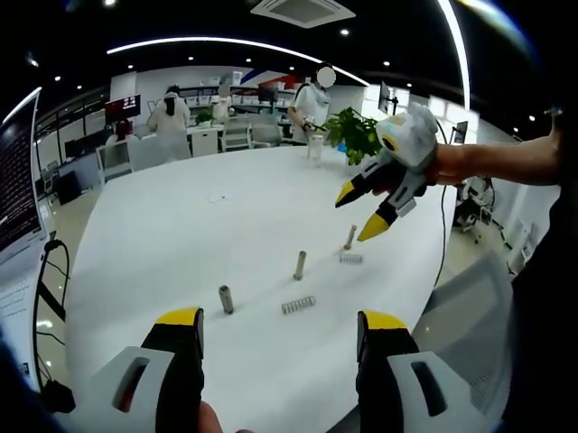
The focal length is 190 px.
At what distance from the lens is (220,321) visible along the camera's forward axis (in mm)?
243

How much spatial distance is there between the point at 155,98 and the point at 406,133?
5.904 meters

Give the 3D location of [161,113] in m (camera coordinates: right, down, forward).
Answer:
(-1.506, -1.365, 1.683)

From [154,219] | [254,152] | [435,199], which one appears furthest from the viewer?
[254,152]

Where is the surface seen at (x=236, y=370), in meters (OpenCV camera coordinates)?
(-0.061, 0.184, 0.184)

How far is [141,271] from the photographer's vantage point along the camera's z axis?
0.291 meters

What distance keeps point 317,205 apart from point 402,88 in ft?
20.617

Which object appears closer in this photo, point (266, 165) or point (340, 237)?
point (340, 237)

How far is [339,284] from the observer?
1.057 ft

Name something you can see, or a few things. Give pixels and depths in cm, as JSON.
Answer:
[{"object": "bare metal pin", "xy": [300, 265], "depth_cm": 30.9}, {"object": "plant", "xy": [357, 136], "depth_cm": 73.5}]

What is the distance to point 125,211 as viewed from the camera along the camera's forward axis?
1.500 feet

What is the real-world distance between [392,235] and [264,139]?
6.965 feet

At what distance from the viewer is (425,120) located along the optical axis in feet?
0.497

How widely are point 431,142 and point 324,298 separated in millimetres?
280

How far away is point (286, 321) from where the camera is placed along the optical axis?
256 mm

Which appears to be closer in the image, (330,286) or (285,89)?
(330,286)

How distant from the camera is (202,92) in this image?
13.476 ft

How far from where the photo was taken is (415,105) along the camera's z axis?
0.158 meters
